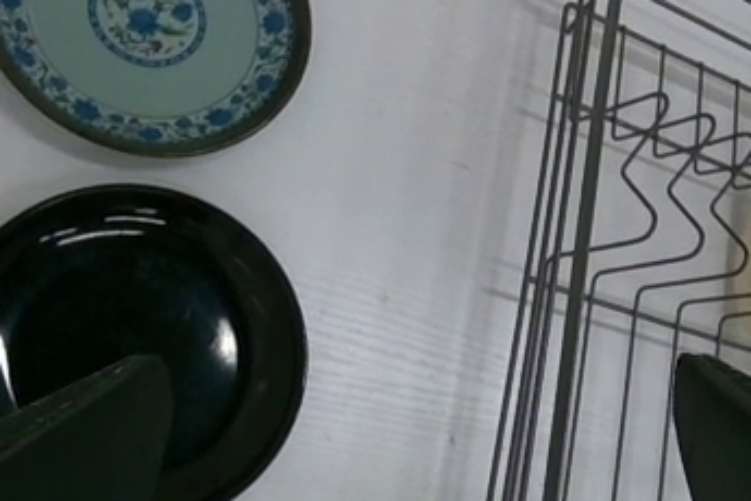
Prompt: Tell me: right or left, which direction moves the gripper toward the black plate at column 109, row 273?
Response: left

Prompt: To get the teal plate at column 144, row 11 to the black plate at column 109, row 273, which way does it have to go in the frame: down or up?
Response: down

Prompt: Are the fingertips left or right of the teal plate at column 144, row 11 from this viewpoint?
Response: right

